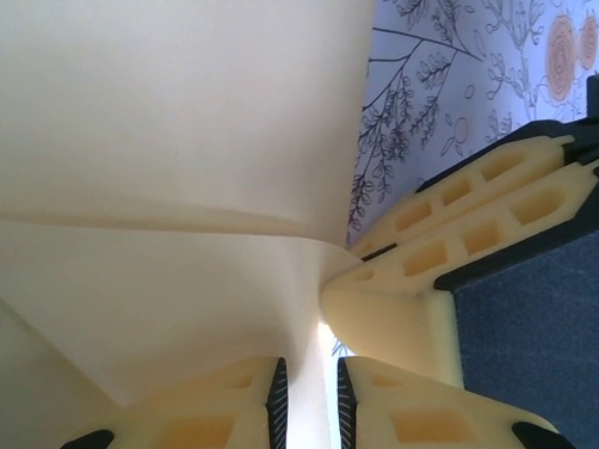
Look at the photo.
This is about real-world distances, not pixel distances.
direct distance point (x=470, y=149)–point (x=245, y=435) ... 5.2 inches
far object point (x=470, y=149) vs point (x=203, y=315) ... point (x=470, y=149)
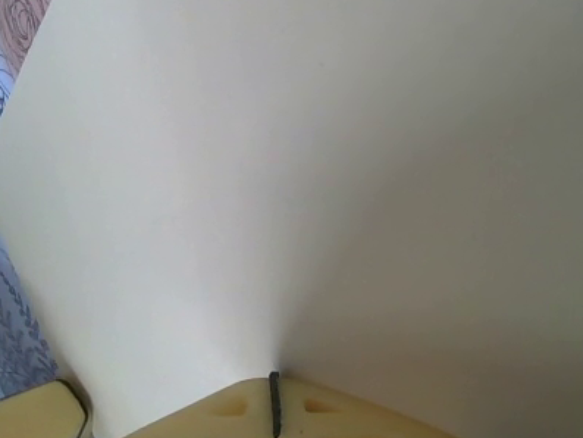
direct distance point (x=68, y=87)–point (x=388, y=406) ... 3.3 inches
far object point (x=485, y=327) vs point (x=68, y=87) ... point (x=68, y=87)
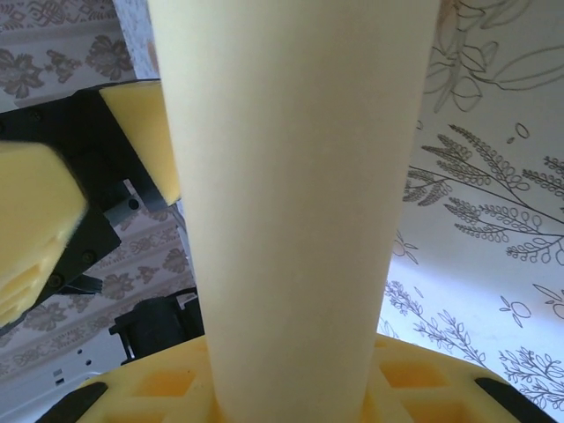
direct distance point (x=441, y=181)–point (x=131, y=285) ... 28.5 inches
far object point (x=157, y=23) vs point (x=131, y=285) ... point (x=131, y=285)
